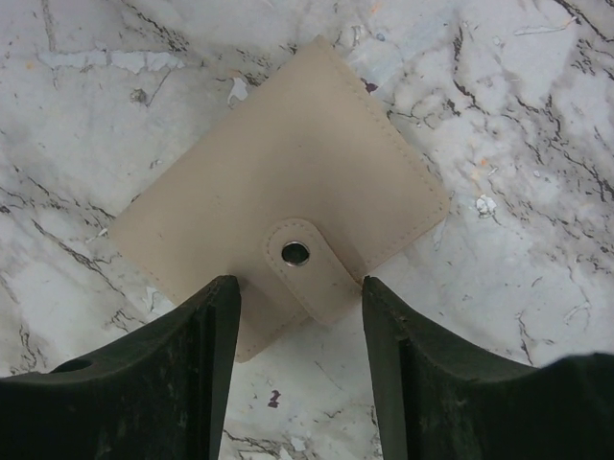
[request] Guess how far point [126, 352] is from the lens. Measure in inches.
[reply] Around 3.2 in.
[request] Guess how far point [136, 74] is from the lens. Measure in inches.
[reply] Around 6.0 in.
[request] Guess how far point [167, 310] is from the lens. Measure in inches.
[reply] Around 7.0 in.
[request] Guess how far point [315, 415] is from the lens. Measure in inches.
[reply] Around 7.3 in.
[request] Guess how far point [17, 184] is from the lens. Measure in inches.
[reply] Around 6.6 in.
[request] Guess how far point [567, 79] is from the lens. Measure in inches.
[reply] Around 5.6 in.
